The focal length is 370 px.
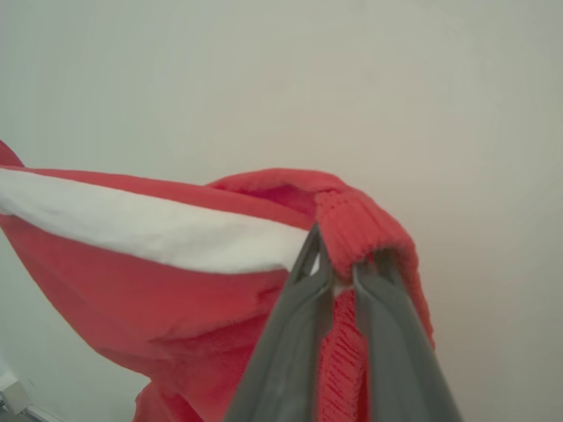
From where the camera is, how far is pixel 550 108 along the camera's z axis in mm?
237

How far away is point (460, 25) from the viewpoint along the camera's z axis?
0.26m

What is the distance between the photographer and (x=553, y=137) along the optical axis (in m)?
0.24

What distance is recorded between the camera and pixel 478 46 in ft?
0.83

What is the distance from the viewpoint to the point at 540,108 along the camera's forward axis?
0.24 m

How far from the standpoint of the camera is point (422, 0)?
0.27m

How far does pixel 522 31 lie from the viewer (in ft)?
0.78

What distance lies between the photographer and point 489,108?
260 mm

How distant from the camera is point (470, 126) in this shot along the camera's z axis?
0.27 m
